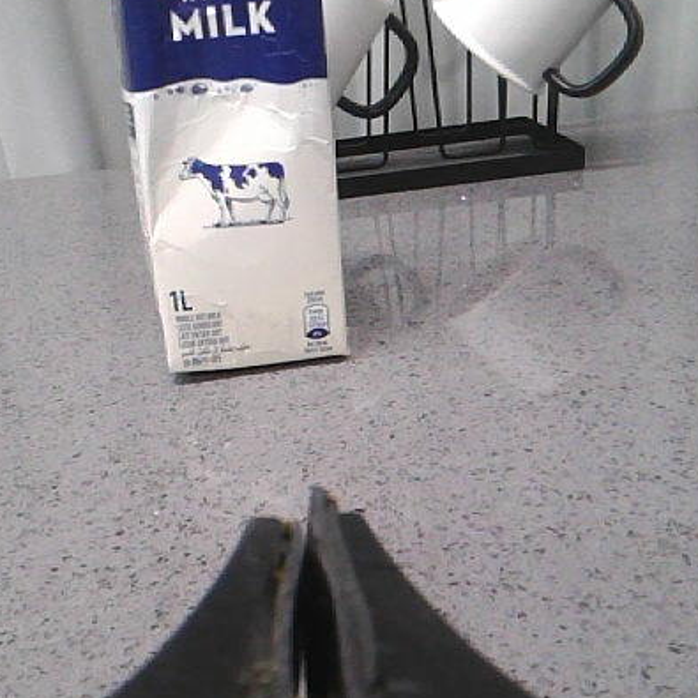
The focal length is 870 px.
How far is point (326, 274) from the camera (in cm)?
33.8
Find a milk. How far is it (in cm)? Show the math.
Pixel: (225, 94)
Edge pixels: (137, 181), (334, 163)
Span in the image = sqrt((334 - 137)^2 + (181 - 163)^2) = 198 px
Physical span ≈ 7.2 cm
Depth = focal length * physical span / span in the image = 870 * 7.2 / 198 = 31.6 cm
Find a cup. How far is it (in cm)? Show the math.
Pixel: (520, 30)
Edge pixels: (460, 42), (642, 42)
Span in the image = 642 - 460 = 182 px
Physical span ≈ 10.7 cm
Depth = focal length * physical span / span in the image = 870 * 10.7 / 182 = 51.1 cm
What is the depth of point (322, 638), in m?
0.11
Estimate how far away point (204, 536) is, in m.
0.26
